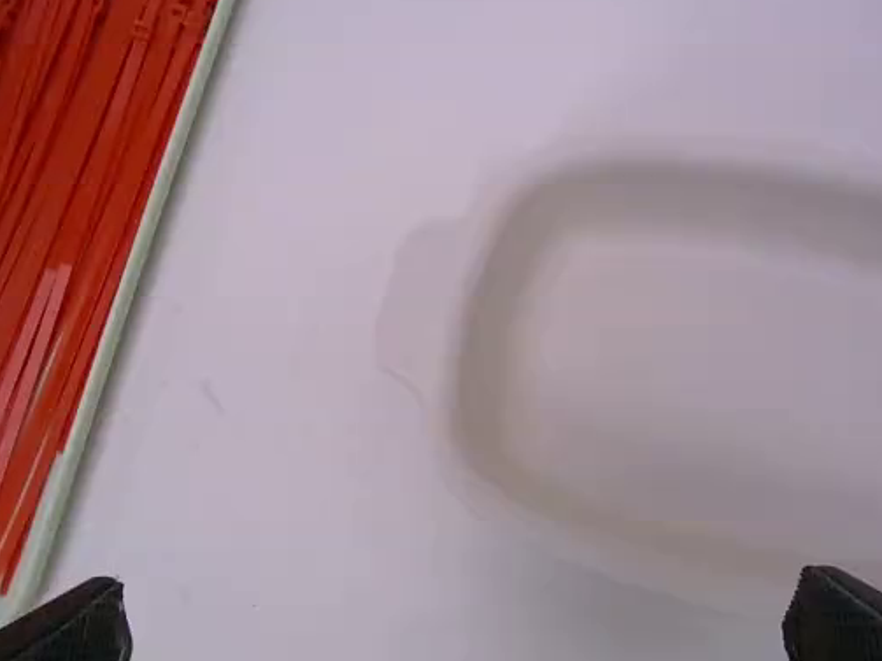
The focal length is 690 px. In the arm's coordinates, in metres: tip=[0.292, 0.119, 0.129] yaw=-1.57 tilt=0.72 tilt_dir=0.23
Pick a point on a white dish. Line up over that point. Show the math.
White dish: pixel (719, 370)
Going straight down, the gripper lands at: (552, 561)
Gap right in the picture ≈ 0.065 m
Gap up in the picture ≈ 0.068 m
Picture right, in the arm's axes = (cos(yaw), sin(yaw)) = (cos(-1.57), sin(-1.57)) = (0.001, -1.000)
Picture up, in the arm's axes = (-sin(yaw), cos(yaw)) = (1.000, 0.001)
Move = gap right · picture right + gap up · picture up = 0.065 · (0.001, -1.000) + 0.068 · (1.000, 0.001) = (0.068, -0.065) m
Target = tip + move = (0.292, 0.119) + (0.068, -0.065) = (0.360, 0.054) m
Distance to move = √(0.068² + (-0.065)²) = 0.094 m
Lined up already (within 0.02 m)? 0.094 ≥ 0.02, so no
